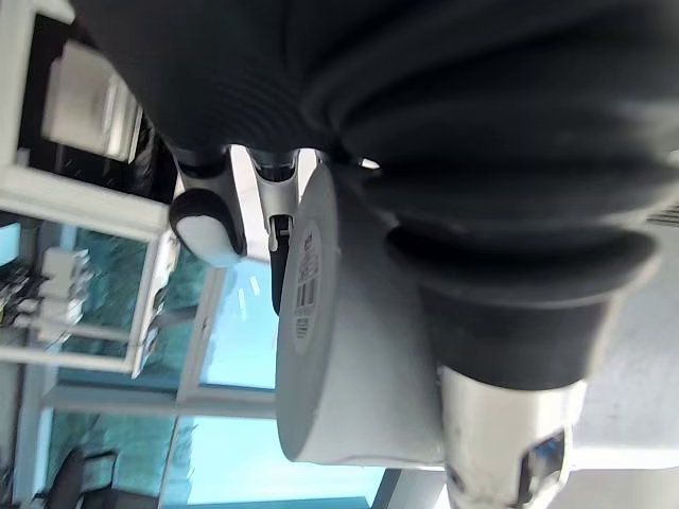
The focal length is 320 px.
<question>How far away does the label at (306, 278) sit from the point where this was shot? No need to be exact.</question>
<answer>9 cm.</answer>
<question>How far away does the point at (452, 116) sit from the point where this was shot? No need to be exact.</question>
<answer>5 cm.</answer>
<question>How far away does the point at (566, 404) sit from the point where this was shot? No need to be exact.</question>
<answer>6 cm.</answer>
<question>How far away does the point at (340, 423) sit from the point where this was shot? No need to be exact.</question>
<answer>7 cm.</answer>
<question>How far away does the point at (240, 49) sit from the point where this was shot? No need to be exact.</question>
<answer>6 cm.</answer>
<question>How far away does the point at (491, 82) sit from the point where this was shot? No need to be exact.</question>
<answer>4 cm.</answer>
